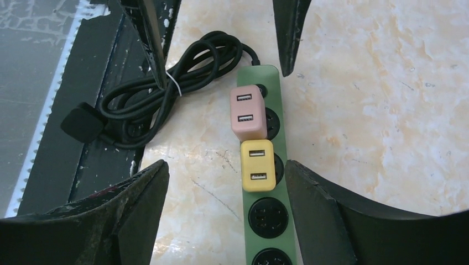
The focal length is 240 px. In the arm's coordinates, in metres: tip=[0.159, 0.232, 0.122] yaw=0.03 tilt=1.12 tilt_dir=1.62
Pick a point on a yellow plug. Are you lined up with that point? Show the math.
Yellow plug: pixel (258, 167)
Going straight down, the gripper lands at: (233, 178)
Error right in the picture ≈ 0.021 m
Error up in the picture ≈ 0.004 m
Picture right, in the arm's axes = (cos(yaw), sin(yaw)) = (cos(0.03), sin(0.03)) = (1.000, 0.030)
Picture up, in the arm's axes = (-sin(yaw), cos(yaw)) = (-0.030, 1.000)
Move = error right × picture right + error up × picture up = 0.021 × (1.000, 0.030) + 0.004 × (-0.030, 1.000) = (0.021, 0.005) m
Target = tip + move = (0.159, 0.232) + (0.021, 0.005) = (0.180, 0.237) m
Distance to move = √(0.021² + 0.005²) = 0.022 m
Lined up (within 0.02 m)? 0.022 ≥ 0.02, so no
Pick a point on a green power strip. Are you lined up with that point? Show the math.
Green power strip: pixel (256, 74)
Going straight down, the gripper lands at: (233, 178)
Error right in the picture ≈ 0.024 m
Error up in the picture ≈ 0.107 m
Picture right, in the arm's axes = (cos(yaw), sin(yaw)) = (cos(0.03), sin(0.03)) = (1.000, 0.030)
Picture up, in the arm's axes = (-sin(yaw), cos(yaw)) = (-0.030, 1.000)
Move = error right × picture right + error up × picture up = 0.024 × (1.000, 0.030) + 0.107 × (-0.030, 1.000) = (0.021, 0.108) m
Target = tip + move = (0.159, 0.232) + (0.021, 0.108) = (0.180, 0.340) m
Distance to move = √(0.021² + 0.108²) = 0.110 m
Lined up (within 0.02 m)? 0.110 ≥ 0.02, so no
